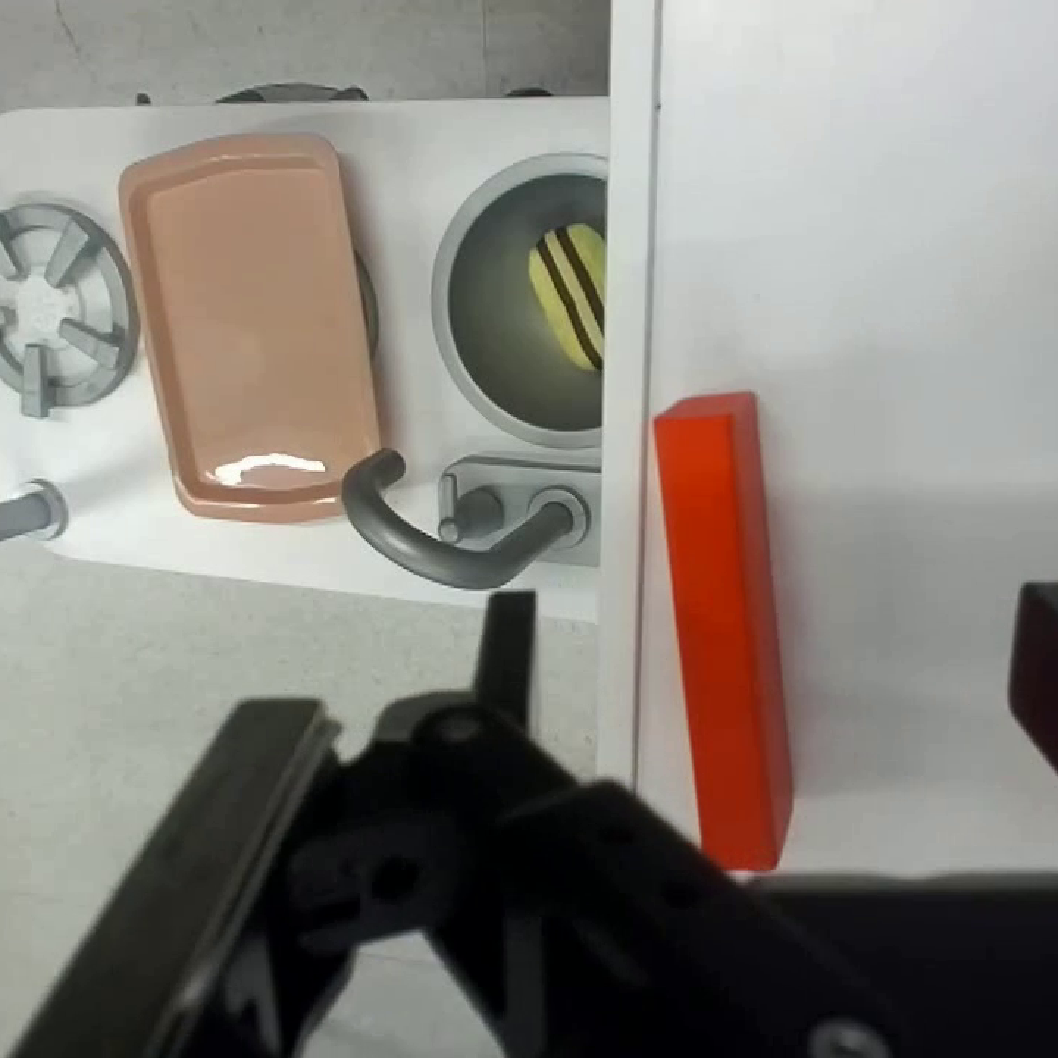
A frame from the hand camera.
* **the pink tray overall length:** 23.4 centimetres.
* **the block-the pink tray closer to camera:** The block.
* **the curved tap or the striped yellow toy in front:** The curved tap.
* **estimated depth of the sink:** 64.8 centimetres.
